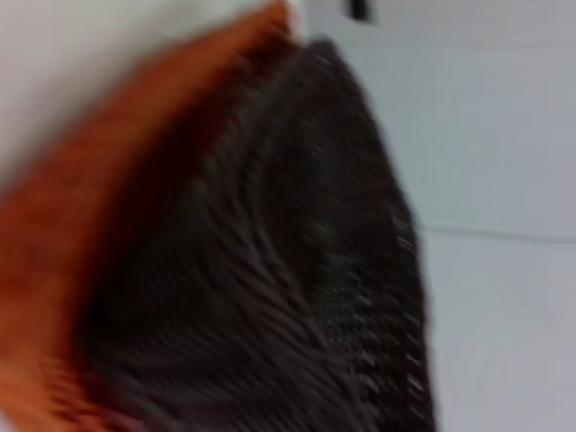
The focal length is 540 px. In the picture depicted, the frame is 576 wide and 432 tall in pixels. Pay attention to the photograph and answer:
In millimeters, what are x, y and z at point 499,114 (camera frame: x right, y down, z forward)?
(260, -130, 696)

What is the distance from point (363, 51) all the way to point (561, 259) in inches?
15.15

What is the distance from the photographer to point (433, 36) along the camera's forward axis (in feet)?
2.244

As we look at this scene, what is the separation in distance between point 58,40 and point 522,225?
25.02 inches

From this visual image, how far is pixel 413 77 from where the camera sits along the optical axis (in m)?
0.709

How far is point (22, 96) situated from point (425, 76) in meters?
0.548

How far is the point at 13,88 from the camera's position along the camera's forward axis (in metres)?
0.255

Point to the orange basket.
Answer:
(108,207)

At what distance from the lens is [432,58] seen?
2.275 feet

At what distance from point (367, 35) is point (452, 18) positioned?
10.5 cm

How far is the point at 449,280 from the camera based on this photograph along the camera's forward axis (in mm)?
795

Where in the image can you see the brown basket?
(298, 270)

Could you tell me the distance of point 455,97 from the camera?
2.307 ft

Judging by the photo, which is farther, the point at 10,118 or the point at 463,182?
the point at 463,182

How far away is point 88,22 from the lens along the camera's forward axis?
29.7 cm

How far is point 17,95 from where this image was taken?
25.8cm

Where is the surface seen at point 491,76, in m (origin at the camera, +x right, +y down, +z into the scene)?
(0.245, -0.175, 0.682)
